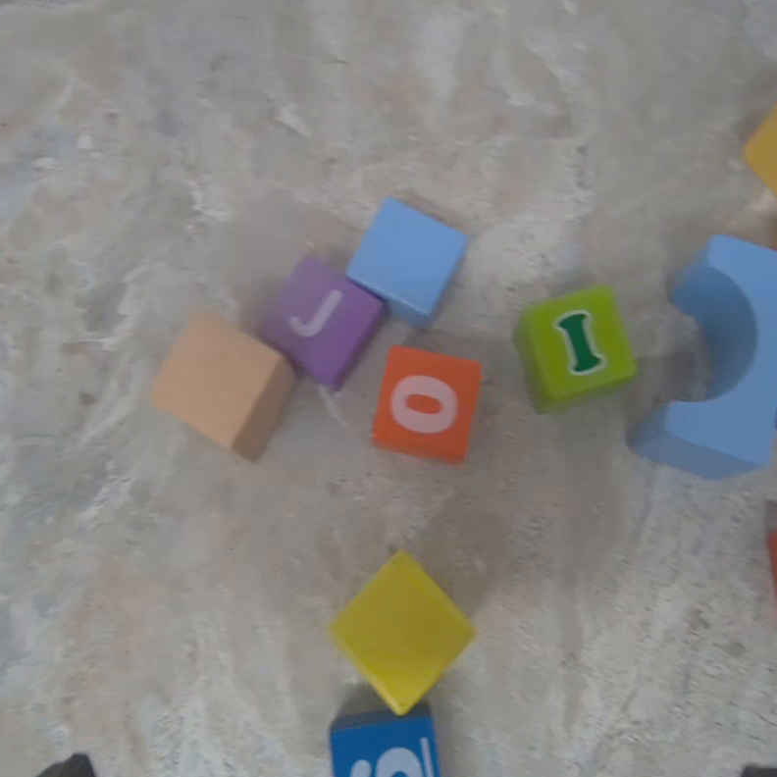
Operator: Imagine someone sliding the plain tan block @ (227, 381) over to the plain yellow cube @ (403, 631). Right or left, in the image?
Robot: Right.
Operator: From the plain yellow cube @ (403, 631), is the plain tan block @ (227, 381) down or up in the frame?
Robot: Up.
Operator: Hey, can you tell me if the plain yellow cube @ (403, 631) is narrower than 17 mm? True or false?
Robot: False.
